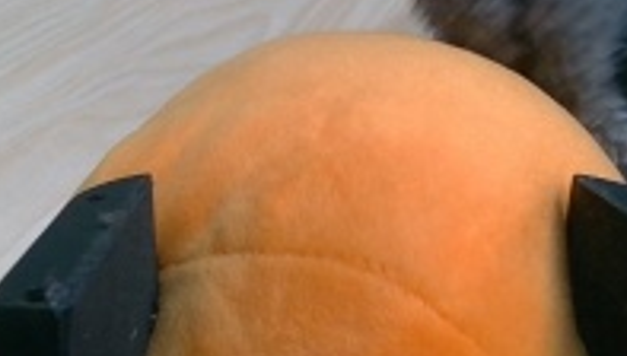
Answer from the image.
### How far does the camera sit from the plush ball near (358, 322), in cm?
8.5 cm

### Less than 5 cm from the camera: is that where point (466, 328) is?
no

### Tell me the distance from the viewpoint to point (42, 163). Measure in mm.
229 mm

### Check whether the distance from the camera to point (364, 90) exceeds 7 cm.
yes

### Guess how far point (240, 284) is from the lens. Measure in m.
0.089 m

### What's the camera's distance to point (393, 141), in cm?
9.4 cm

